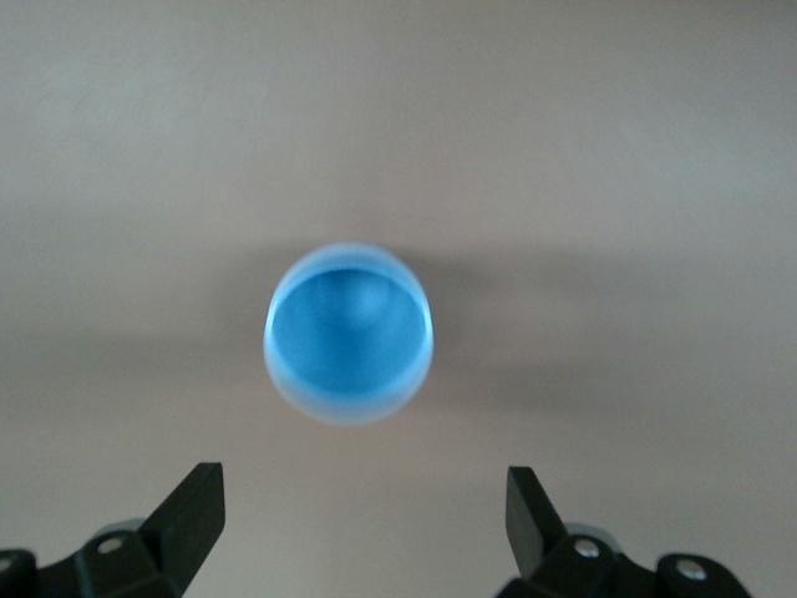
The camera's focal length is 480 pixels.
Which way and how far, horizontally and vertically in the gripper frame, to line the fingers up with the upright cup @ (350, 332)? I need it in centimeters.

2.1 cm left / 2.1 cm up

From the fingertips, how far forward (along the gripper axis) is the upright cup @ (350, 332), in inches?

~6.2 in

